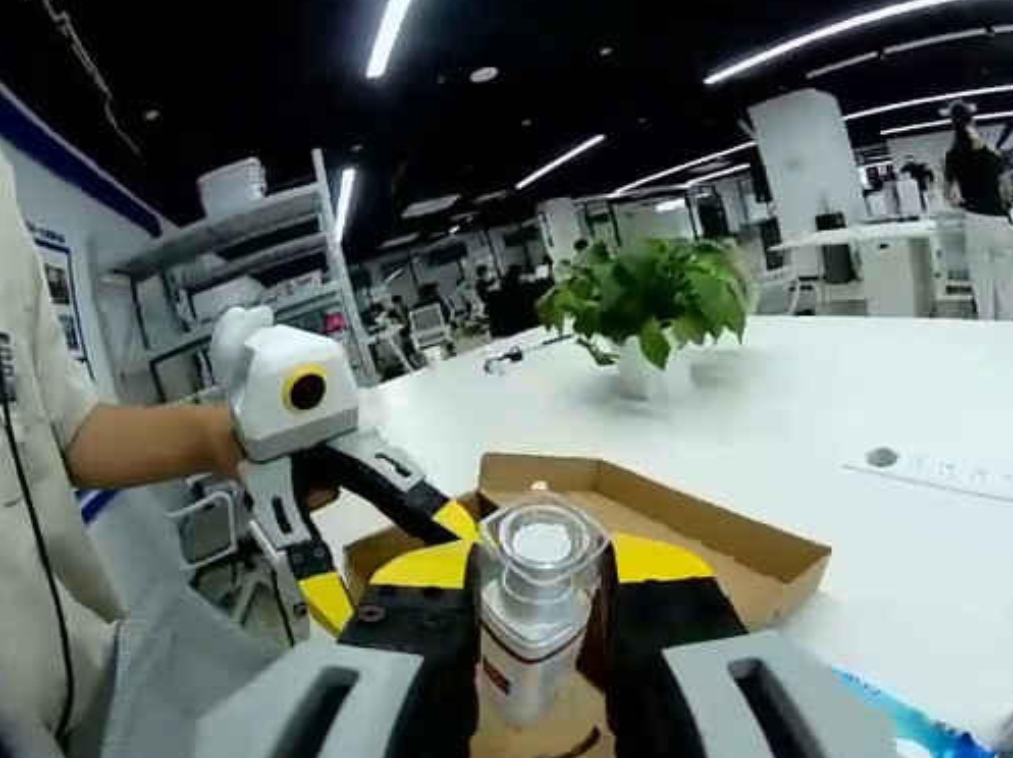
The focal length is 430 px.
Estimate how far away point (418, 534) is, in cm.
22.1
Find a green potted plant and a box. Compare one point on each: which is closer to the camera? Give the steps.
Green potted plant: pixel (657, 298), depth ≈ 66.9 cm
Box: pixel (767, 575), depth ≈ 27.8 cm
Compare the depths: 27.8 < 66.9
Closer: box
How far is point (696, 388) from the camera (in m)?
0.749
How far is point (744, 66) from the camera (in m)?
3.159
